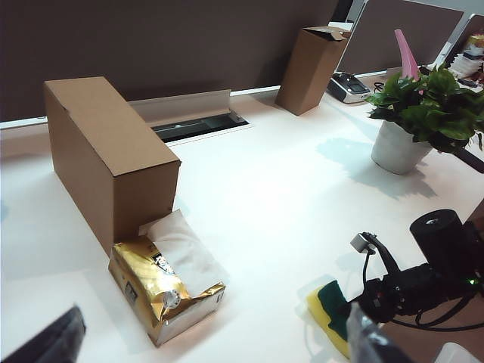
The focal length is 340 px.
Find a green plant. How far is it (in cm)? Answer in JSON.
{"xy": [441, 113], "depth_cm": 80.4}
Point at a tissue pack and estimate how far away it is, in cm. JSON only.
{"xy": [155, 291], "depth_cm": 42.7}
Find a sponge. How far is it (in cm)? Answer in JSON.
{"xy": [327, 302], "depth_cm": 52.4}
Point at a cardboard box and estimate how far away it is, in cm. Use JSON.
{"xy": [320, 45], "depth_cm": 97.0}
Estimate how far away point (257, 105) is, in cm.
107.6
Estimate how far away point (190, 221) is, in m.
0.61
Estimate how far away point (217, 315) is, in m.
0.49
